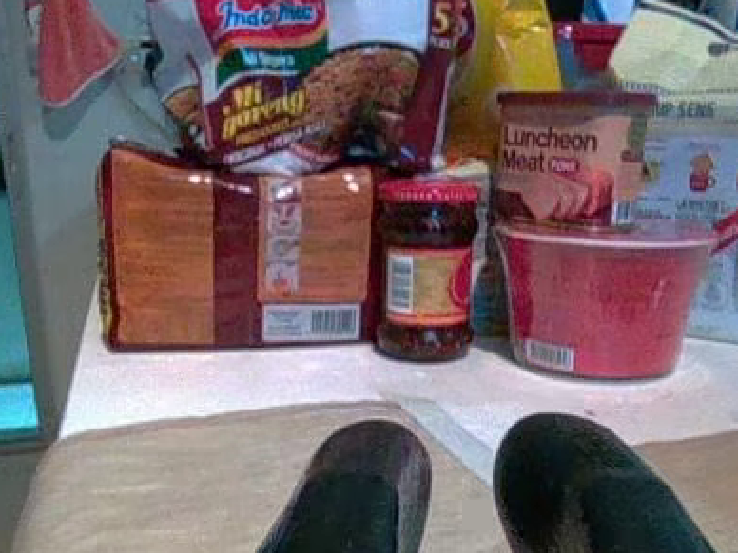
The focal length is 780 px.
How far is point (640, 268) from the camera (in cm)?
40.8
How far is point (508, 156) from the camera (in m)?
0.473
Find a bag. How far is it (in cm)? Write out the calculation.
Position in the image: (307, 59)
Edges: (162, 48), (453, 48)
Span in pixels = 453 - 162 = 291 px
Actual span: about 16.6 cm
Distance = focal length * actual span / span in pixels = 780 * 16.6 / 291 = 44.5 cm
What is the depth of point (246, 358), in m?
0.461
